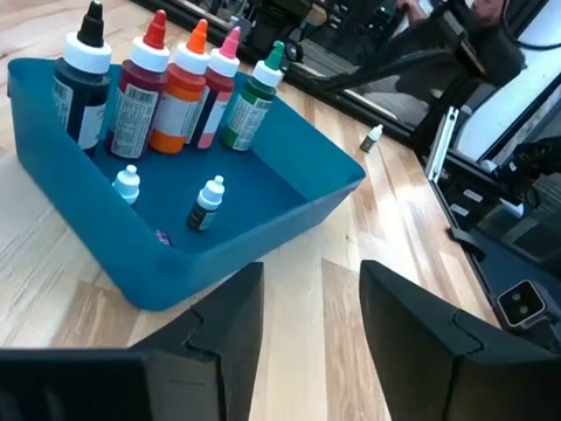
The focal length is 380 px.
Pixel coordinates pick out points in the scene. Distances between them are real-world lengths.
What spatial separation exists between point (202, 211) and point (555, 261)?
181.0cm

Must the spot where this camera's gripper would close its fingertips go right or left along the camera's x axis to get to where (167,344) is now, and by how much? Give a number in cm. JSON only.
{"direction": "left", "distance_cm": 2.9}

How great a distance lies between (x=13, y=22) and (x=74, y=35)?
0.25 meters

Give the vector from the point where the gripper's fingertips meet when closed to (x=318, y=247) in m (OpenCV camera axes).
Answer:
(0.027, 0.016, 0.261)

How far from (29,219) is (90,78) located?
9.9 centimetres

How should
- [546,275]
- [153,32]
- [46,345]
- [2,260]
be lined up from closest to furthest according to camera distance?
[46,345] → [2,260] → [153,32] → [546,275]

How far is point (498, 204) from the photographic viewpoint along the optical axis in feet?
2.80

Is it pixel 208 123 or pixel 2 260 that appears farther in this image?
pixel 208 123

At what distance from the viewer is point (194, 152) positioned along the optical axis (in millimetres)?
390

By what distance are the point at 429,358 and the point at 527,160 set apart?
0.91m

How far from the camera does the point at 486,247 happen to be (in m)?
1.50

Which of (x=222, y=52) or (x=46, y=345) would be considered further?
(x=222, y=52)

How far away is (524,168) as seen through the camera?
0.82m

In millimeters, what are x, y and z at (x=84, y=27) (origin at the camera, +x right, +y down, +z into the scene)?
(-122, -114, 234)

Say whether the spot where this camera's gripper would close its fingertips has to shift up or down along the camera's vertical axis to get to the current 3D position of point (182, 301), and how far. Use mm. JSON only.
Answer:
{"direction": "down", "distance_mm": 40}

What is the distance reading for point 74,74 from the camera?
0.24 m

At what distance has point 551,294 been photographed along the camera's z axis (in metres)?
1.42

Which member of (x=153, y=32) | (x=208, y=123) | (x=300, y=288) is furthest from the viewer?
(x=208, y=123)

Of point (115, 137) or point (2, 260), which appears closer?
point (2, 260)

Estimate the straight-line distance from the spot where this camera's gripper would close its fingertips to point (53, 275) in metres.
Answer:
0.18

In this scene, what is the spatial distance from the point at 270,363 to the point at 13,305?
0.15 metres

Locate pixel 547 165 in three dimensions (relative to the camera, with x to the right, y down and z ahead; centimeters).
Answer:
(55.5, -9.3, 77.8)

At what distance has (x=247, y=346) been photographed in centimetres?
8.1

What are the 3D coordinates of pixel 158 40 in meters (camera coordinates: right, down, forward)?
(-0.091, -0.126, 0.281)

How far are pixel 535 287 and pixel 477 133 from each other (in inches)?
126.55

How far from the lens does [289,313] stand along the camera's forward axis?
11.35 inches

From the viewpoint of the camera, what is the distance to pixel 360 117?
759mm
